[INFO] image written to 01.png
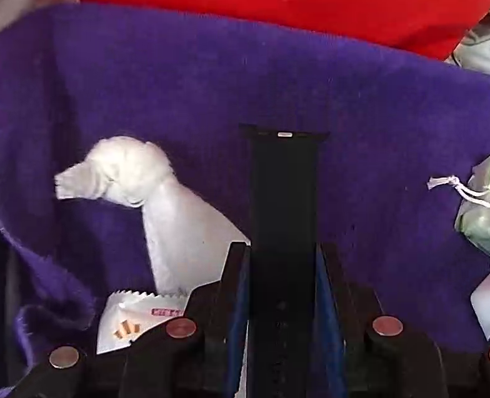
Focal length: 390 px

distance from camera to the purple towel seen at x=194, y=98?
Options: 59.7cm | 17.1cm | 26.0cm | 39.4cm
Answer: 17.1cm
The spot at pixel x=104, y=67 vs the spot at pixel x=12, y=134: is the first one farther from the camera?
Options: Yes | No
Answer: Yes
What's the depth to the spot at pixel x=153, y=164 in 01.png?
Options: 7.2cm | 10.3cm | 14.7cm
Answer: 14.7cm
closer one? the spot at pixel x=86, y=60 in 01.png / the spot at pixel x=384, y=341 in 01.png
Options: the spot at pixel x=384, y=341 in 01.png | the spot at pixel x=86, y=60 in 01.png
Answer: the spot at pixel x=384, y=341 in 01.png
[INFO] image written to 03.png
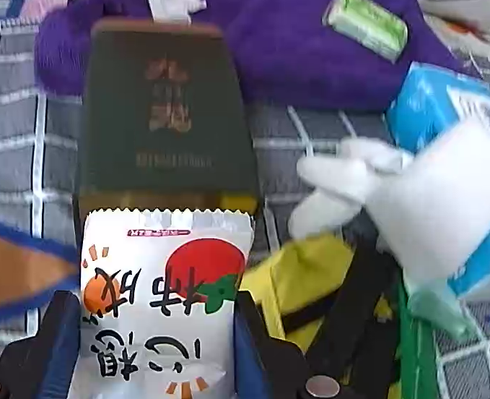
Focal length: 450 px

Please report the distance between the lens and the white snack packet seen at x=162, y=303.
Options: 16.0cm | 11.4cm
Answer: 11.4cm
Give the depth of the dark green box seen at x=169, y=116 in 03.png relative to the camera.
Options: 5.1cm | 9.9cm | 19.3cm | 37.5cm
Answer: 19.3cm
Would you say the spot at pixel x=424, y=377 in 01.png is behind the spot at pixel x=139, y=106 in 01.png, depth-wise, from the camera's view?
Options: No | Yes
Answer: No
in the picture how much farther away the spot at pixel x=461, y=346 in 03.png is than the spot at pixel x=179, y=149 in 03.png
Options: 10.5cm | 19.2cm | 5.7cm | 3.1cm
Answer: 5.7cm
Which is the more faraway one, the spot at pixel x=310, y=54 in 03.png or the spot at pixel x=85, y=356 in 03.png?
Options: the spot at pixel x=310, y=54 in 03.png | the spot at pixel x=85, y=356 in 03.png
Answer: the spot at pixel x=310, y=54 in 03.png
